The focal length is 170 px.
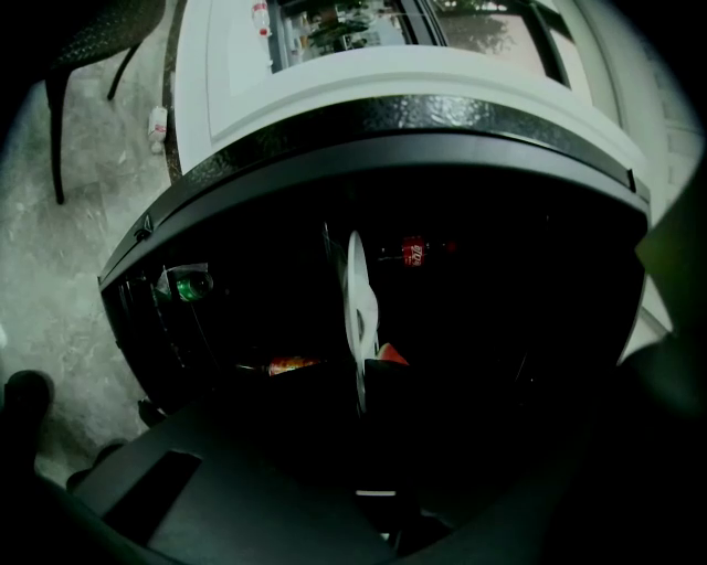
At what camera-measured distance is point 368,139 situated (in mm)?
50

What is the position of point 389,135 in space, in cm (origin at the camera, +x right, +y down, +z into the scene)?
(1.2, -5.2, 4.8)

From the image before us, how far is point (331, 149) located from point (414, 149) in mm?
30

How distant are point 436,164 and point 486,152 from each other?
0.023 m

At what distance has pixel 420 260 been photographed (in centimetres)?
25.1

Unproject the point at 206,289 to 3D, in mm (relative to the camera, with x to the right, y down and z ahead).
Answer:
(-283, 19, 251)

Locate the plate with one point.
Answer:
[357,313]

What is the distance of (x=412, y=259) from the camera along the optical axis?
25.0 centimetres

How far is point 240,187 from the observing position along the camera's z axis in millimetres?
59

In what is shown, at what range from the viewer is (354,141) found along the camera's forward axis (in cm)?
5.1

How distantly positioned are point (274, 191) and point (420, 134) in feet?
0.198

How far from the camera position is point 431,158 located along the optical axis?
50 millimetres

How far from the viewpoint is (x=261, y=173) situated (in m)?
0.057

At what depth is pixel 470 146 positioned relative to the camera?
0.046 m
